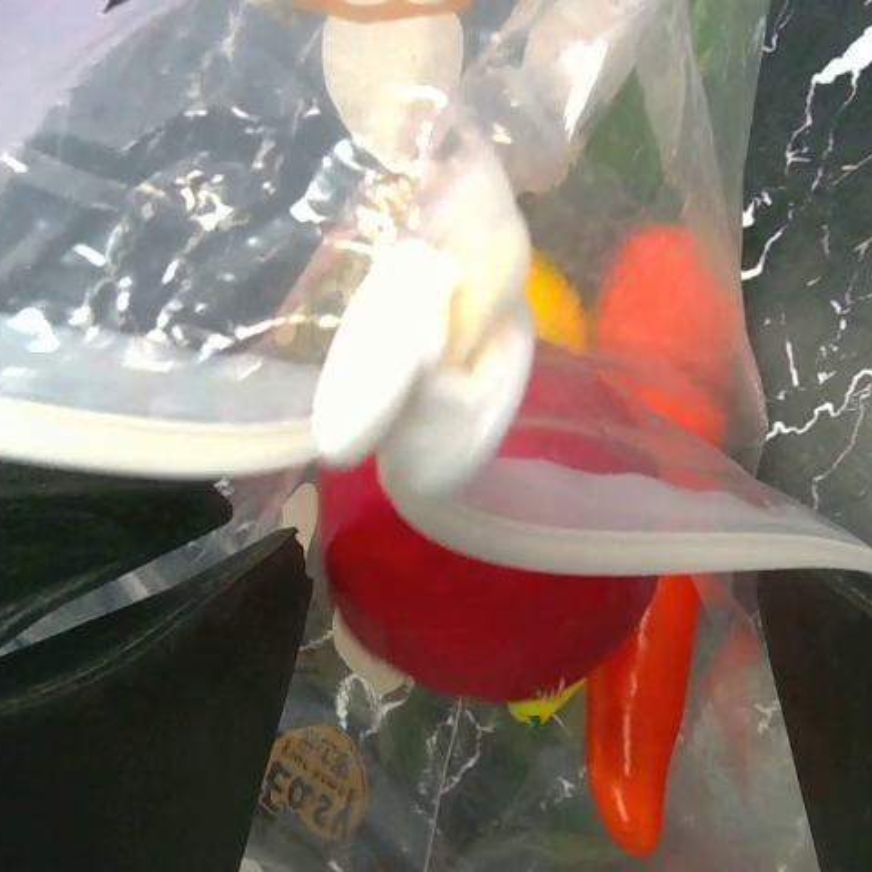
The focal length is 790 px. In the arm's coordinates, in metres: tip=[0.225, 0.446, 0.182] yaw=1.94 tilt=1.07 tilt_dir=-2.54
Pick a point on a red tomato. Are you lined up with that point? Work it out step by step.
Red tomato: at (493, 634)
Spot straight below the gripper: (699, 550)
Gap right in the picture ≈ -0.003 m
Gap up in the picture ≈ -0.016 m
Picture right, in the arm's axes = (cos(yaw), sin(yaw)) = (cos(1.94), sin(1.94)) = (-0.361, 0.933)
Picture up, in the arm's axes = (-sin(yaw), cos(yaw)) = (-0.933, -0.361)
Move = gap right × picture right + gap up × picture up = -0.003 × (-0.361, 0.933) + (-0.016) × (-0.933, -0.361) = (0.016, 0.003) m
New position = tip + move = (0.225, 0.446) + (0.016, 0.003) = (0.241, 0.449) m
Length of the move = √(0.016² + 0.003²) = 0.016 m
Lined up (within 0.02 m)? 0.016 < 0.02, so yes
